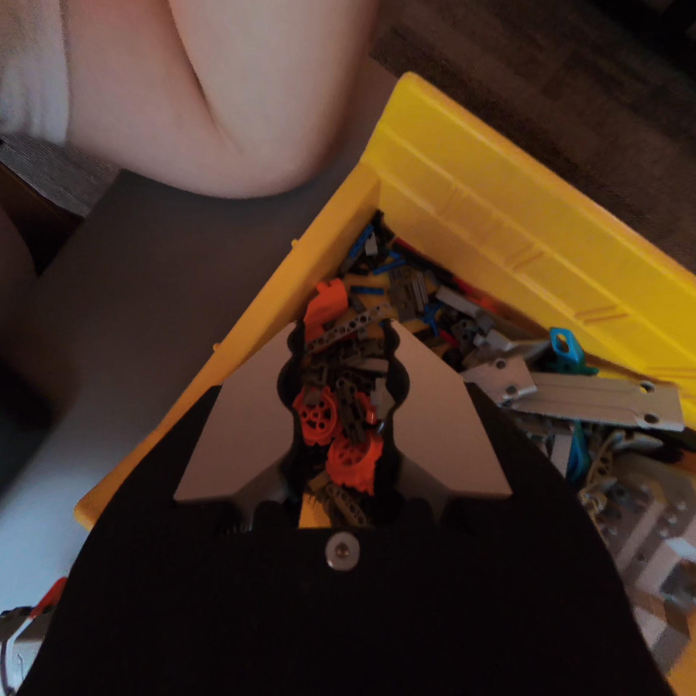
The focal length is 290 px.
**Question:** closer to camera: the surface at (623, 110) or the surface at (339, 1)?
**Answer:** The surface at (339, 1).

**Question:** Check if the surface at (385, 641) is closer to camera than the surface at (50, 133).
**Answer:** Yes.

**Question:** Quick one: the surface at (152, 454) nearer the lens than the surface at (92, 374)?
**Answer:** Yes.

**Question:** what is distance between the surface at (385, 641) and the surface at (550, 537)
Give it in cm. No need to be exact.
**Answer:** 4 cm.

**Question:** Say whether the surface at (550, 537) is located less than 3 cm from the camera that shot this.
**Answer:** No.

